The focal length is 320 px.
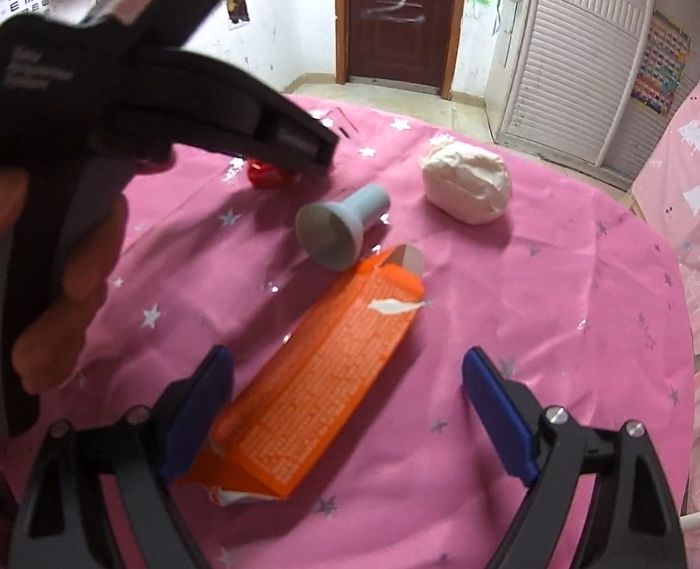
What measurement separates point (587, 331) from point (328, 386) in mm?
136

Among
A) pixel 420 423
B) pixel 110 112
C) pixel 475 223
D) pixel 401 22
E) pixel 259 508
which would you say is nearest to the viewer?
pixel 110 112

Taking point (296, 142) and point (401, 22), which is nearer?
point (296, 142)

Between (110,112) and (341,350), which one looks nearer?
(110,112)

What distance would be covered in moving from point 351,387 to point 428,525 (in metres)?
0.060

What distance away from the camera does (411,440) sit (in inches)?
4.12

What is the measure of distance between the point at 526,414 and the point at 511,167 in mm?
198

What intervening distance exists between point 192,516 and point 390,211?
0.588 feet

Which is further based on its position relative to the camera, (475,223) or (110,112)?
(475,223)

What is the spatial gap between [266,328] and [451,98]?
2.511 metres

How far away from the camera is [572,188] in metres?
0.195

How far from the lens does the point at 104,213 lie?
0.076 metres

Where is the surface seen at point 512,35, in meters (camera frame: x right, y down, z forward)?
(0.924, -1.382, 1.163)

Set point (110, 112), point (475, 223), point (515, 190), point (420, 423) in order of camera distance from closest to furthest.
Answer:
point (110, 112)
point (420, 423)
point (475, 223)
point (515, 190)

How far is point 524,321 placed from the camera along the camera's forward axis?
0.136 m

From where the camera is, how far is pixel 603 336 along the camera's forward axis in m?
0.128

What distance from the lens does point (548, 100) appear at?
1302mm

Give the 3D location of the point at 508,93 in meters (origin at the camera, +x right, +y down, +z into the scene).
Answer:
(0.908, -1.071, 1.376)

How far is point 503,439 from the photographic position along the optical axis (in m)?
0.077

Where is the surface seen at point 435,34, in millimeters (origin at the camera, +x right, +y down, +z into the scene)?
(618, -1774, 1661)

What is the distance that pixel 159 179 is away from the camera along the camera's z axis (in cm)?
19.6

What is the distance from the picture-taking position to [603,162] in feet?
4.776

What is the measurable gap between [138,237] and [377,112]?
21.6 centimetres
